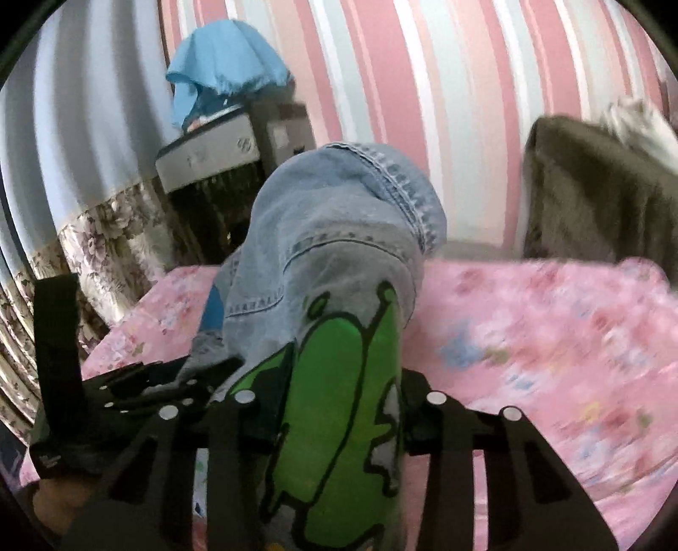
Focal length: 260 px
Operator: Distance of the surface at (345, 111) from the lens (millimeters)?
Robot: It's roughly 647 millimetres from the lens.
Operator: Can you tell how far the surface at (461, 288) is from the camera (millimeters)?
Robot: The camera is 292 millimetres from the surface at (461, 288).
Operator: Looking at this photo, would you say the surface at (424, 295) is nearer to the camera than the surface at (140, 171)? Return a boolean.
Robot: True
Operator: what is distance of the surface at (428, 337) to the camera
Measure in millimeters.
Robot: Depth: 245 millimetres.
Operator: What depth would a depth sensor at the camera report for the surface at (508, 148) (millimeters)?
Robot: Estimated at 562 millimetres.
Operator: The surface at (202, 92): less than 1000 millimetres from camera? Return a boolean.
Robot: True
